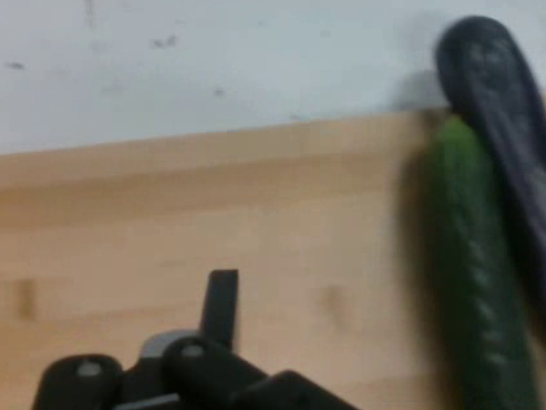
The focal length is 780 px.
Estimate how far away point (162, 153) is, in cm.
42.0
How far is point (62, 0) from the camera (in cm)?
45.9
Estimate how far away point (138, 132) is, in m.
0.429
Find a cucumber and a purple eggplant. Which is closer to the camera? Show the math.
Cucumber: pixel (479, 302), depth: about 36.0 cm
Purple eggplant: pixel (488, 81), depth: about 39.8 cm
Compare the depths: 36.0 < 39.8
Closer: cucumber
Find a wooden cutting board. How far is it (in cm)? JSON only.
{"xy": [55, 253], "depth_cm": 40.0}
